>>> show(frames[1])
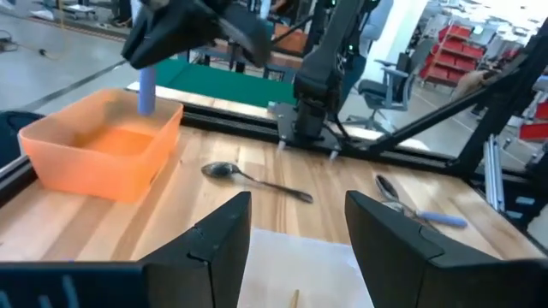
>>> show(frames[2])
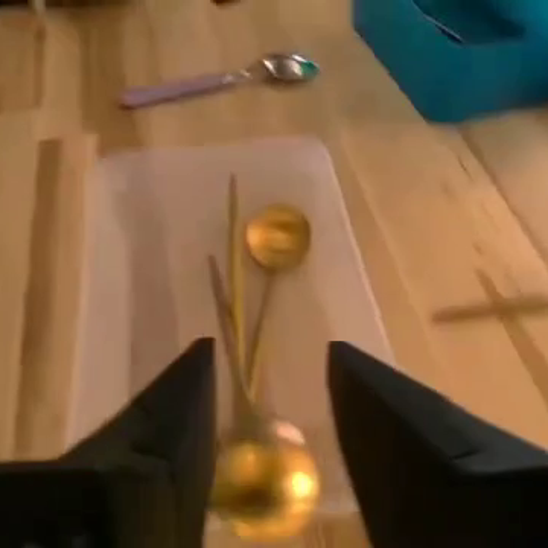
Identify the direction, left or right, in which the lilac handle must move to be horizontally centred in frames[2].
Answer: right
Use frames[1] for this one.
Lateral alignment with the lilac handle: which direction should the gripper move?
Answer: right
